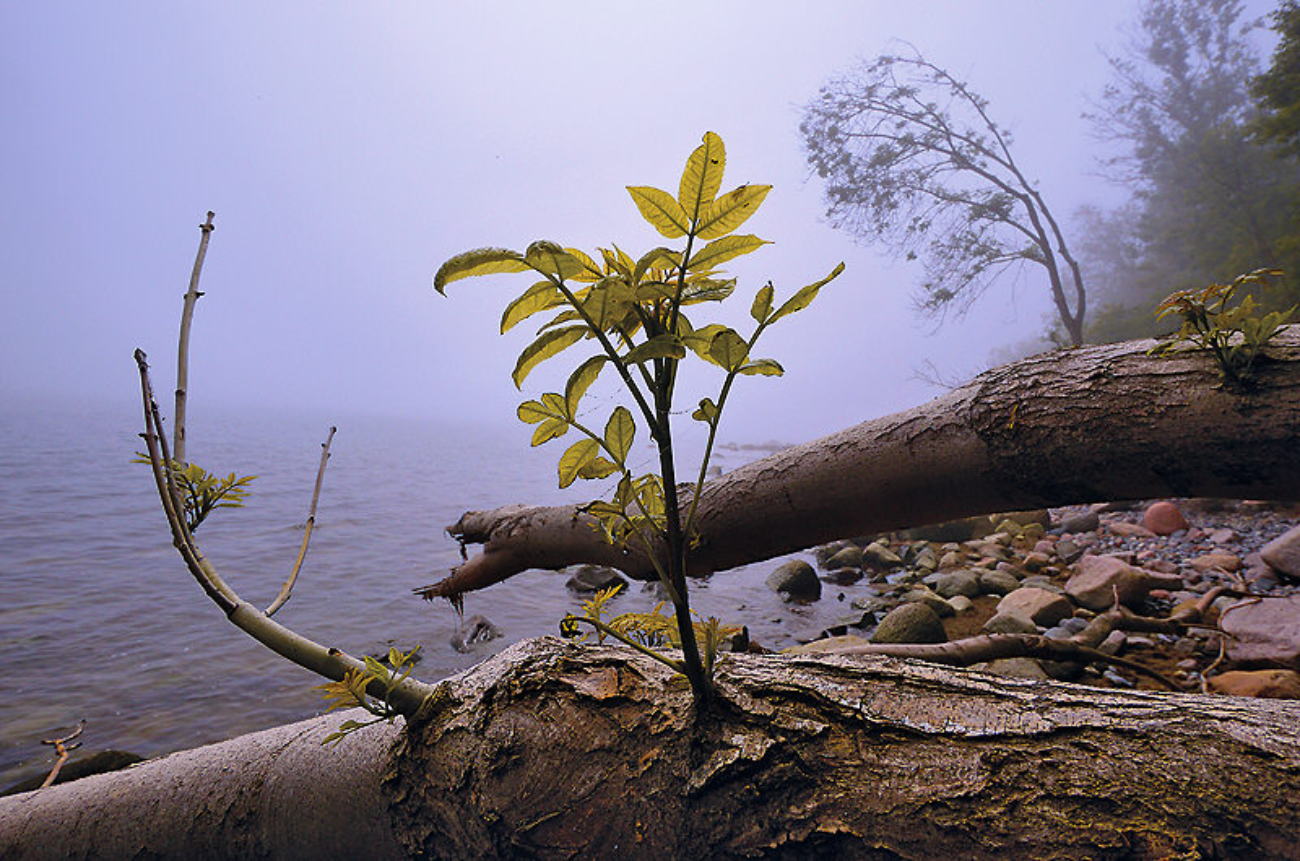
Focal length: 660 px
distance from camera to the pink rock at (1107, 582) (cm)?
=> In this image, the depth of the pink rock at (1107, 582) is roughly 200.3 centimeters.
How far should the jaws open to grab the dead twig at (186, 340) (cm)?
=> Edge to edge, the dead twig at (186, 340) spans 0.9 centimeters.
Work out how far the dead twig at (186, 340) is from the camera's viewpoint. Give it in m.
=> The z-distance from the camera to the dead twig at (186, 340) is 0.577 meters.
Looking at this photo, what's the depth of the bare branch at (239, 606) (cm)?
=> Measured from the camera, the bare branch at (239, 606) is 57.9 centimeters away.
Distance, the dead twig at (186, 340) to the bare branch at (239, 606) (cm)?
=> As the crow flies, the dead twig at (186, 340) to the bare branch at (239, 606) is 23.8 centimeters.
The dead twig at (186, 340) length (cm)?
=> The estimated length of the dead twig at (186, 340) is 22.1 centimeters.
